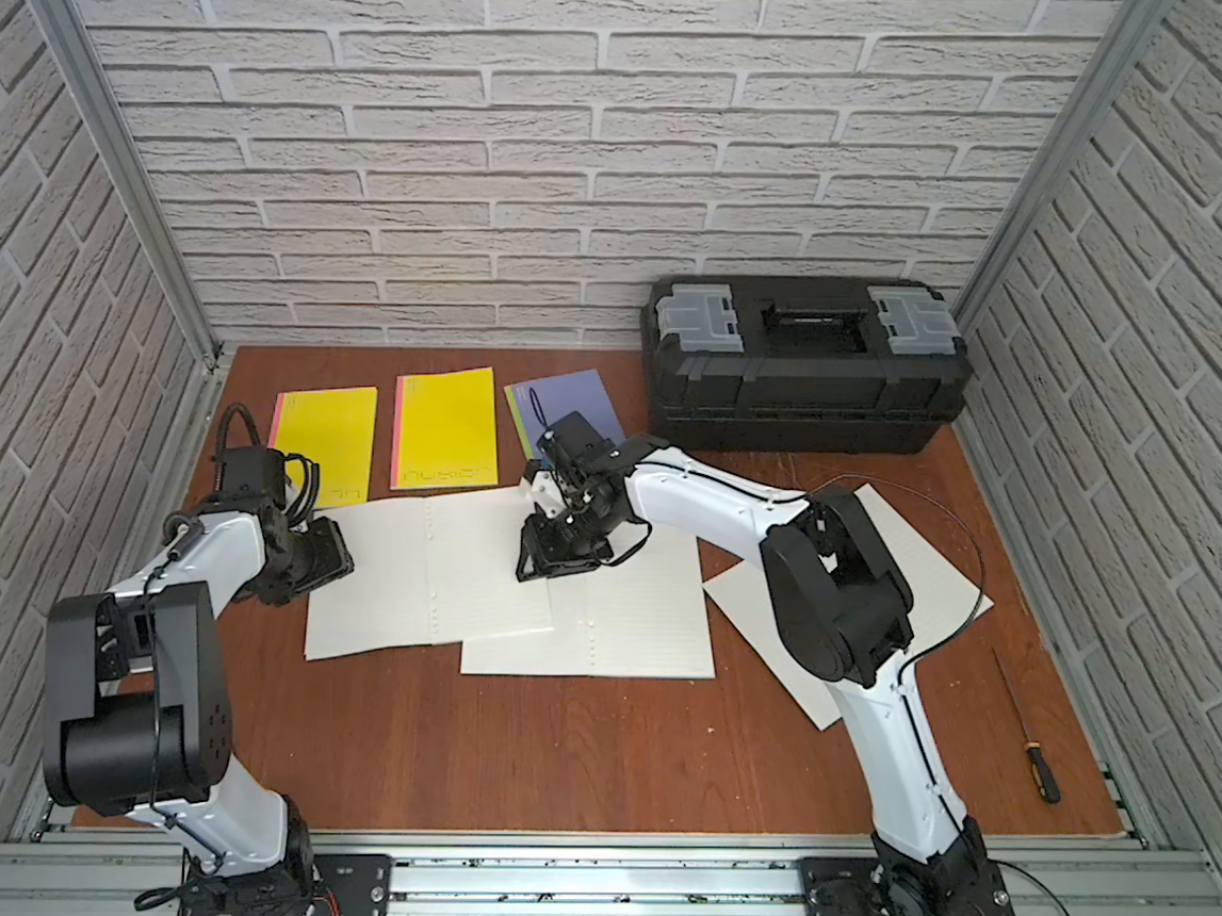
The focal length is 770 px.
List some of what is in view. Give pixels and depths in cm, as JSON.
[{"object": "black screwdriver", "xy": [1040, 768], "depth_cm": 83.1}, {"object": "aluminium base rail", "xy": [452, 897], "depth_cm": 77.2}, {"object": "black plastic toolbox", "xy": [734, 363], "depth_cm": 98.7}]
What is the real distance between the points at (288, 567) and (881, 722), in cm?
57.2
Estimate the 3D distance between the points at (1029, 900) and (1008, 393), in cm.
65.0
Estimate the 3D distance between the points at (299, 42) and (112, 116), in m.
0.260
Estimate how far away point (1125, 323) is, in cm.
88.7
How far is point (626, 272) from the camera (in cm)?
116.0
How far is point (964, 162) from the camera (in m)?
1.019
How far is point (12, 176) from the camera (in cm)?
80.3
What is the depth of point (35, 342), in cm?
84.0
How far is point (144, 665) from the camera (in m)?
0.509
